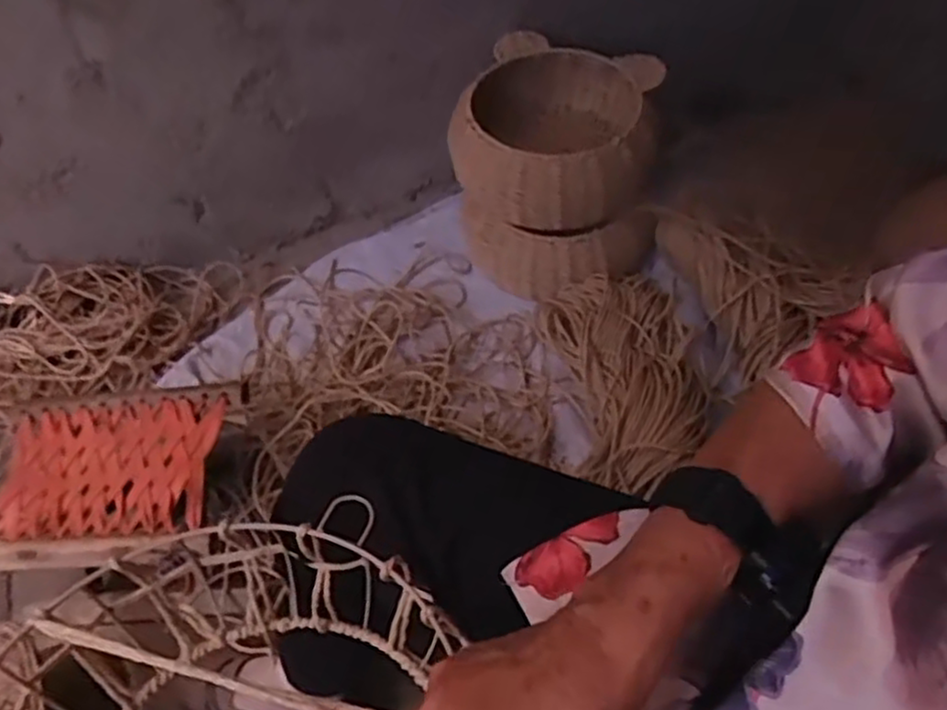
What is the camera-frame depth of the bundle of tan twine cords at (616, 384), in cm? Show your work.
Edge pixels: (588, 279), (646, 494)
Real size across the line of sight ≈ 30.9 cm
Size in pixels = √((646 - 588)² + (494 - 279)²) = 223 px
Focal length ≈ 730 px
Distance from the camera = focal length × real size / size in pixels = 730 × 30.9 / 223 = 101.2 cm
